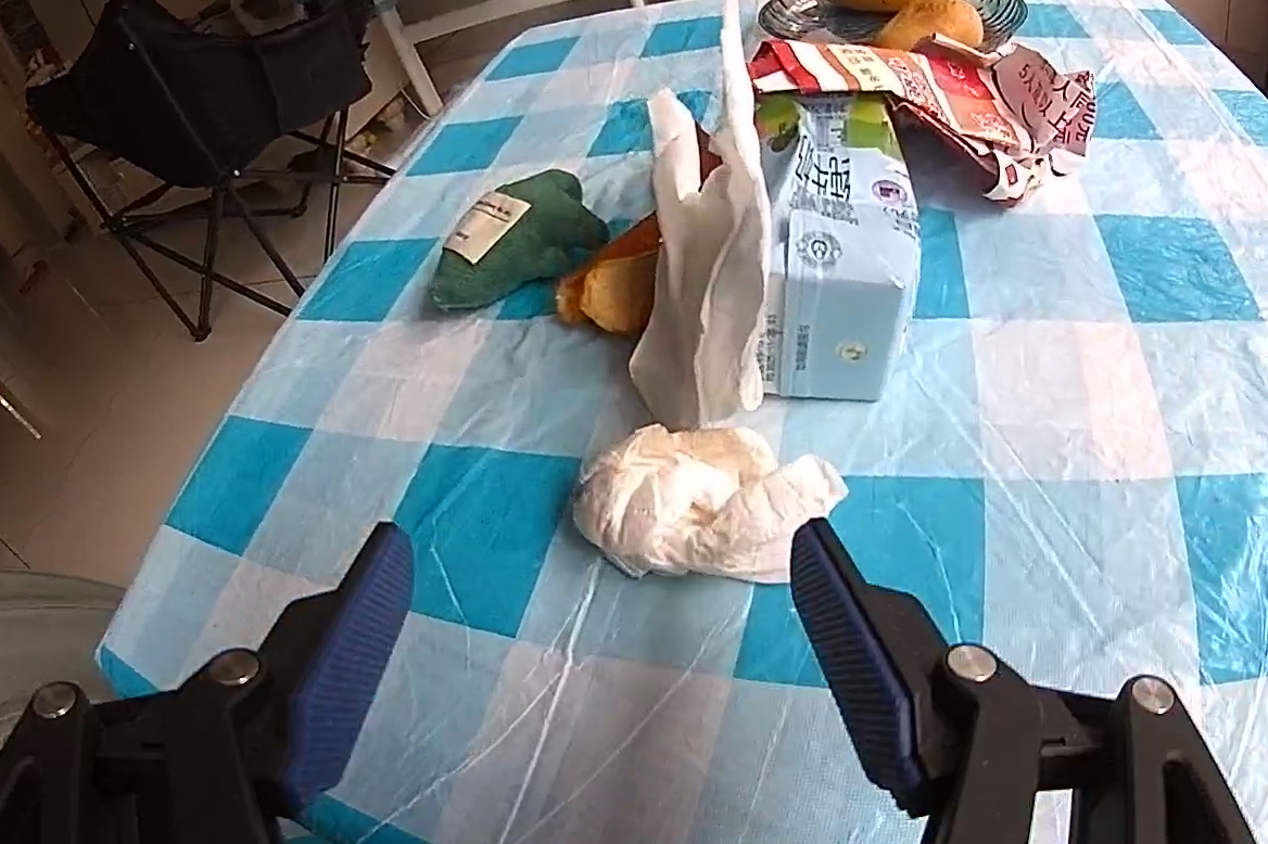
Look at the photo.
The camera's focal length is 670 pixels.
If I'm looking into the lens and want the green pouch moved next to the upright white tissue, do I move it to my right or left?
Answer: left
If the torn red wrapper slid into the green pouch, which way would the green pouch get knocked from the camera's view, left or right?
Answer: left
A horizontal line sweeps up the photo from the bottom edge. Which of the torn red wrapper or the upright white tissue does it touch first?
Answer: the upright white tissue
Starting at the camera, which would the arm touch after the shorter straight move, the crumpled white tissue wad or the green pouch?
Answer: the crumpled white tissue wad
Suppose one were moved onto the camera's line of sight to the other, both keeping their distances. Which of the green pouch or the crumpled white tissue wad would be blocked?
Answer: the green pouch
